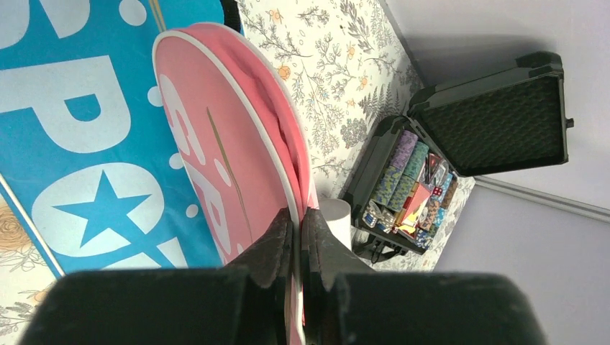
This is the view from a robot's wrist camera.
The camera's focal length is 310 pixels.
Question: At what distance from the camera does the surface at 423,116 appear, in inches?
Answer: 21.5 in.

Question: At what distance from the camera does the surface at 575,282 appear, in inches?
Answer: 30.7 in.

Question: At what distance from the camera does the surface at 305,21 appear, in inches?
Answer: 15.9 in.

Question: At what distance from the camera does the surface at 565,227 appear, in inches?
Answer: 32.8 in.

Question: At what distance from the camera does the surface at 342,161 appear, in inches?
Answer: 21.0 in.

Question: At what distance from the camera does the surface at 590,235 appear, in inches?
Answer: 31.4 in.

